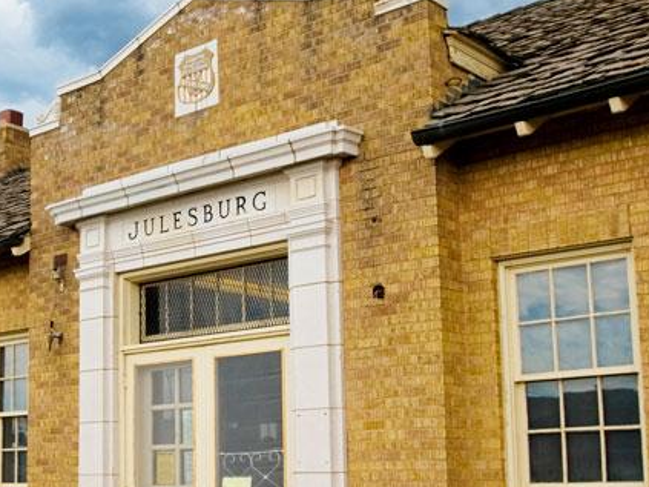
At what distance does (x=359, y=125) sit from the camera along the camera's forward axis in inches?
332

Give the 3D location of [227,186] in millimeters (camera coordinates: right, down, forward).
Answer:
(-779, -458, 8940)

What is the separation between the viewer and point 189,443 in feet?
29.7

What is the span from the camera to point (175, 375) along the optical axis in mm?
9267

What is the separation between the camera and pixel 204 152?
9198mm

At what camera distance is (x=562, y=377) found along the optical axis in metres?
7.69

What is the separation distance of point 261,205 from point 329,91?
3.28 ft

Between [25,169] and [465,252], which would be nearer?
[465,252]

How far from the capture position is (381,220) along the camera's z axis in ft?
26.8

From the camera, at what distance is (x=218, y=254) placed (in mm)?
8934

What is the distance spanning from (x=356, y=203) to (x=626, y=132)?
1874 millimetres

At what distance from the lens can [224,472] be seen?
876 centimetres

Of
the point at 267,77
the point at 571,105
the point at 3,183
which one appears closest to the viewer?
the point at 571,105

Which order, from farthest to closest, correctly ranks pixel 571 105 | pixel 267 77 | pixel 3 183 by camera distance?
pixel 3 183, pixel 267 77, pixel 571 105

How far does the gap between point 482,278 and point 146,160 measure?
10.6 feet

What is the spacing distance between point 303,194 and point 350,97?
800mm

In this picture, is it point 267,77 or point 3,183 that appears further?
point 3,183

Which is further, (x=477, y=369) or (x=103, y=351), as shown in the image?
(x=103, y=351)

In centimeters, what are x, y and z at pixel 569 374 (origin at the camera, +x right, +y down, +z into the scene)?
(161, 88, 766)

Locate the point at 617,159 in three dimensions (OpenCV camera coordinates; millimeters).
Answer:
(1878, -536, 7665)

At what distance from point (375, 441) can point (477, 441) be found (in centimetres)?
70

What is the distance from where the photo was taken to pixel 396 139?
27.0 feet

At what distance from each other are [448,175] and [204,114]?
2275mm
